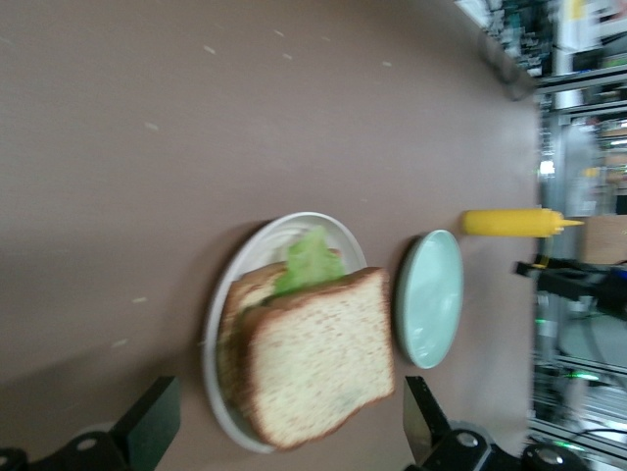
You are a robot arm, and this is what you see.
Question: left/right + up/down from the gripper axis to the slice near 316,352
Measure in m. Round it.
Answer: 0.01 m to the right; 0.04 m down

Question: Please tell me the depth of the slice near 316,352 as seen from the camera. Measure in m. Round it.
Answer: 0.29 m

